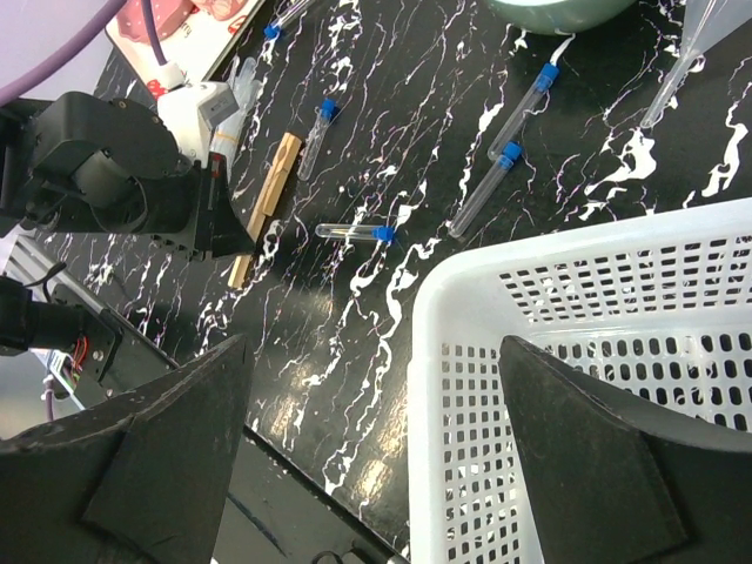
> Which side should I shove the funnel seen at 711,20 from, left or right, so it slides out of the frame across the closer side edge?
left
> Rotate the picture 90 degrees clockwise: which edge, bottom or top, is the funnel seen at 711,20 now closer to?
bottom
